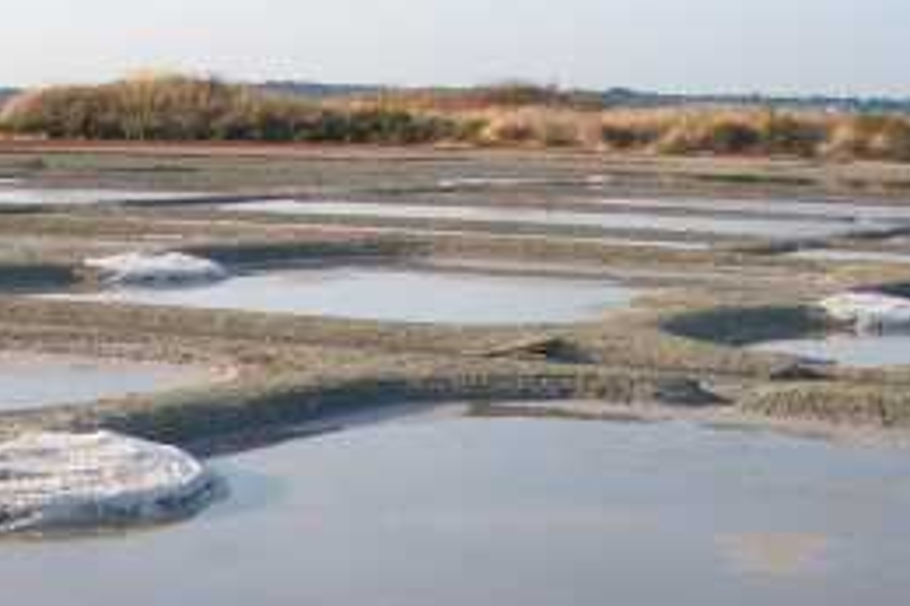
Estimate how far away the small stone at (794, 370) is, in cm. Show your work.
Endpoints: (768, 373), (826, 371)
Actual span ≈ 27.8 cm
Span in pixels = √((826 − 768)² + (373 − 371)²) = 58 px
Focal length ≈ 1880 px
Distance from the camera = focal length × actual span ÷ span in pixels = 1880 × 27.8 ÷ 58 = 901.1 cm
